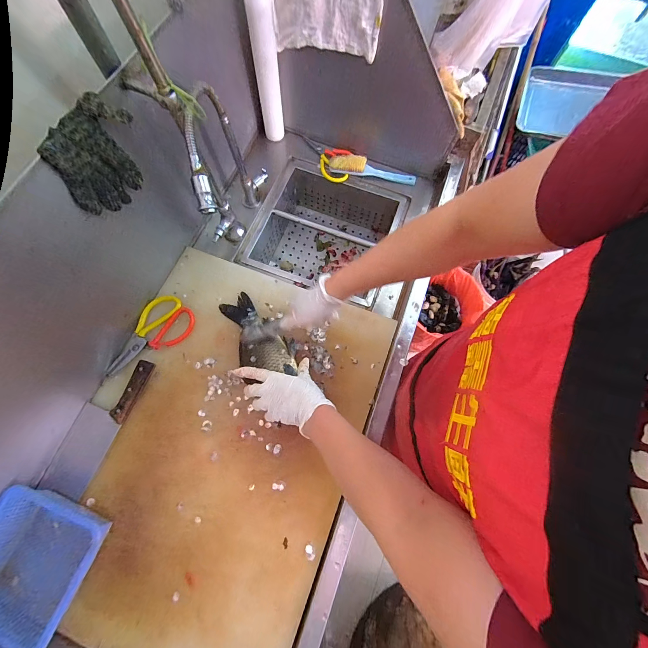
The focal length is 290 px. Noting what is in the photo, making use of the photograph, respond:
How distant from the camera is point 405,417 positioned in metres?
0.453

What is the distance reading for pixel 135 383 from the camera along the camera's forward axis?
545mm

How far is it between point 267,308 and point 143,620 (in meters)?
0.549

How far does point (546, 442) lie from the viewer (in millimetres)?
172

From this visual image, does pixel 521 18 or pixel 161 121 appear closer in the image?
pixel 161 121

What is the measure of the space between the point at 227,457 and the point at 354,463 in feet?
0.956

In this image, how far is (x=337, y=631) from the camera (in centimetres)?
108.7

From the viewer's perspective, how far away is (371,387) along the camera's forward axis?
565 mm

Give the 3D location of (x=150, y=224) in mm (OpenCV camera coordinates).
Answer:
(-350, -201, 580)

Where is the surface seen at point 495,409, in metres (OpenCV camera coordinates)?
(0.125, 0.062, 0.208)

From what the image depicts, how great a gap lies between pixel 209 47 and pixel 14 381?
706mm

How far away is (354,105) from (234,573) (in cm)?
96.1

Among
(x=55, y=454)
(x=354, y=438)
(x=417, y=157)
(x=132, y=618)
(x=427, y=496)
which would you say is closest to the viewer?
(x=427, y=496)

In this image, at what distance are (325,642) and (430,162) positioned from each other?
165.1 cm

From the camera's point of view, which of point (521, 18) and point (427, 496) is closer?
point (427, 496)

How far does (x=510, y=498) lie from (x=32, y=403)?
2.169 feet

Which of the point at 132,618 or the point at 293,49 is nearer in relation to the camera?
the point at 132,618

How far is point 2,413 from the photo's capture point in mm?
439

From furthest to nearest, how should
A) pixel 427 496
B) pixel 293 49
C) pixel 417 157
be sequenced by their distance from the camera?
pixel 417 157, pixel 293 49, pixel 427 496

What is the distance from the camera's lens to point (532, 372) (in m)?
0.194

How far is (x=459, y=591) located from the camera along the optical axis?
0.654 ft

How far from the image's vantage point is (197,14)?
523mm

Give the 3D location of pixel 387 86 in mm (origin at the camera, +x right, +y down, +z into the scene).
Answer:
(133, -502, 605)
